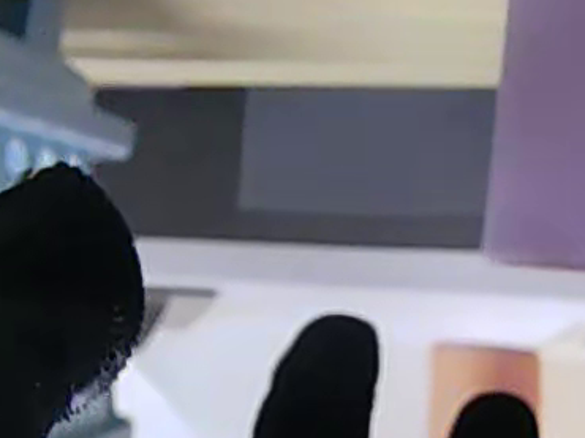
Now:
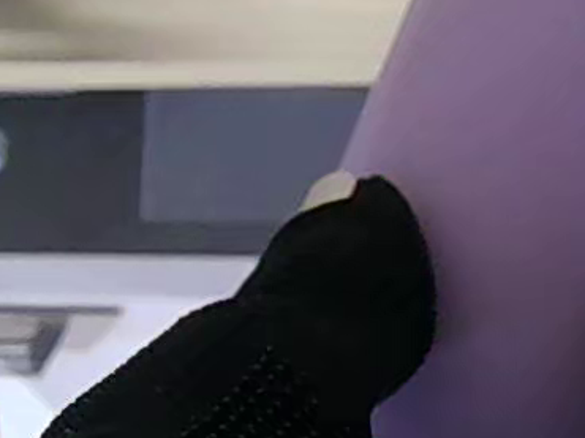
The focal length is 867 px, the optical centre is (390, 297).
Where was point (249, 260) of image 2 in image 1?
[339, 250]
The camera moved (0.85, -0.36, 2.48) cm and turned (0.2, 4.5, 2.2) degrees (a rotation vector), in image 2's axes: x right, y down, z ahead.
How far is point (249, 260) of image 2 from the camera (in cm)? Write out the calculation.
Match in image 1: (339, 250)
Lens distortion: small
Corrected for the turn = (339, 250) rotated by (-0.2, -4.5, -2.2) degrees = (269, 256)
Parallax in x = 269 - 249 = 20 px
Pixels from centre = 269 - 390 = -121 px
Depth = (focal length · move right - pixels from centre · move ahead) / parallax = (867 · 0.85 - (-121) · 2.48) / 20 = (736.95 - (-300.08)) / 20 = 1037.03 / 20 = 51.9 cm
